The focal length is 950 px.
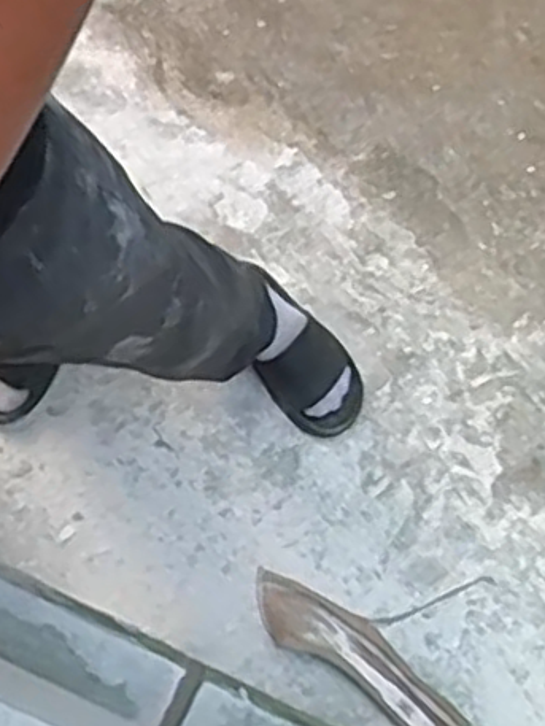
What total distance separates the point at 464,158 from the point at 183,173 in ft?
1.388

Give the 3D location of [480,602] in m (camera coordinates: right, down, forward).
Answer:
(0.282, 0.324, 1.300)

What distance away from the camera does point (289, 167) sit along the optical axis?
141.5 centimetres

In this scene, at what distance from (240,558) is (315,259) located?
433 mm

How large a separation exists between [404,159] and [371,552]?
0.576 meters

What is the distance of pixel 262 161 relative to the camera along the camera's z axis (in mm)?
1418

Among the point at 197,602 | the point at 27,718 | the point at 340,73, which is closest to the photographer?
the point at 27,718

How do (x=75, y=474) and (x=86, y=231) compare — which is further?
(x=75, y=474)

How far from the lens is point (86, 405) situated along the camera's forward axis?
133.5 cm

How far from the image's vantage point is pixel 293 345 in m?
1.331

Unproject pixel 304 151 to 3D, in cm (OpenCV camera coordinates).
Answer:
(4.8, -31.7, 141.5)

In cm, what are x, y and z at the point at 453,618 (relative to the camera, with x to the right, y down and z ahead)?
(24.4, 34.4, 129.6)

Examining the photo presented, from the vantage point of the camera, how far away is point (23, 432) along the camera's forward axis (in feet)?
4.360

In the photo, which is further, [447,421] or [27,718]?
[447,421]

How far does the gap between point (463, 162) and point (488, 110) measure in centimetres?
9.4

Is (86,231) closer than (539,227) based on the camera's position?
Yes

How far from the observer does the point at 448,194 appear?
4.622 feet

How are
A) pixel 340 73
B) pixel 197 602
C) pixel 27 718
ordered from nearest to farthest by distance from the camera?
pixel 27 718 → pixel 197 602 → pixel 340 73

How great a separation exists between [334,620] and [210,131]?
72.4cm

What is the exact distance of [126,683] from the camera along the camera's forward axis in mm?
790

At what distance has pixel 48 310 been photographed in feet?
1.888

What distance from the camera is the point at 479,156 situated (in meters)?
1.417

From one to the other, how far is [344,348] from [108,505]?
0.385 metres
